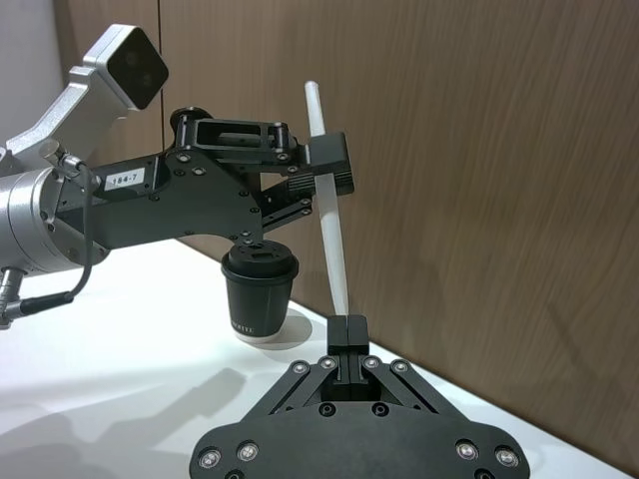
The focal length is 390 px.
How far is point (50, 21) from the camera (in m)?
0.795
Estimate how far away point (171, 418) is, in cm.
35.5
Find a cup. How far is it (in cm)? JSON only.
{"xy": [259, 300], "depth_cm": 43.1}
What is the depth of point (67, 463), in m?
0.307
